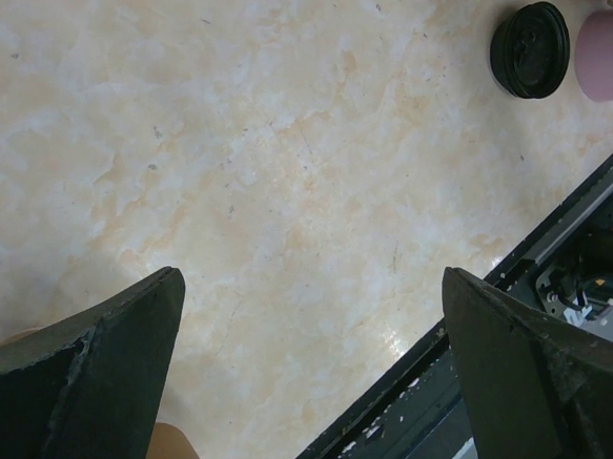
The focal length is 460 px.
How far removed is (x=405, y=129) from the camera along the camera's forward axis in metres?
0.429

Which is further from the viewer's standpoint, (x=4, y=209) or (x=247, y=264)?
(x=247, y=264)

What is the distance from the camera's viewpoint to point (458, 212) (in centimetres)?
47.4

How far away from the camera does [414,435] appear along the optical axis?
48.8 cm

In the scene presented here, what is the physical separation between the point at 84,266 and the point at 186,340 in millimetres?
98

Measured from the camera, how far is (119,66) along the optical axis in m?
0.318

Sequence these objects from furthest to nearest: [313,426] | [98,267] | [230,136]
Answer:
[313,426] > [230,136] > [98,267]

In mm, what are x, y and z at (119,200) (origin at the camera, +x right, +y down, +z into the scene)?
(-136, -22, 331)

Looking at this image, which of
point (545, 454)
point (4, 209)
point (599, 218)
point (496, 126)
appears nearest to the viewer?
point (545, 454)

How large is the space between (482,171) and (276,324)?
0.884 ft

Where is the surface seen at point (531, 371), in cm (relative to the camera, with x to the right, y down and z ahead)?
(4.5, 2.8, 9.0)

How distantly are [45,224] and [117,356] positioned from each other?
0.254 metres

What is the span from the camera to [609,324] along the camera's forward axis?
0.612 m

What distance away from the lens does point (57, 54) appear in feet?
0.987

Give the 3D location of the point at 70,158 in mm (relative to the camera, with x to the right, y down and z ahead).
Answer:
(-163, -50, 313)

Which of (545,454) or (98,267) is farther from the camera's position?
(98,267)

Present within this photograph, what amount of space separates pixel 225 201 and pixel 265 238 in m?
0.047

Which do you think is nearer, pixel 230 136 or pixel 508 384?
pixel 508 384

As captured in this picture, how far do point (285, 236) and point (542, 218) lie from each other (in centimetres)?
32.8

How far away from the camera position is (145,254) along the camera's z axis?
0.344 m

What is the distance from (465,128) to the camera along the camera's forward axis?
46.1 cm

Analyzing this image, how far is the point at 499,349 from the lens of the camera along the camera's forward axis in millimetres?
105

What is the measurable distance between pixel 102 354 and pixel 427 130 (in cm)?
40.1
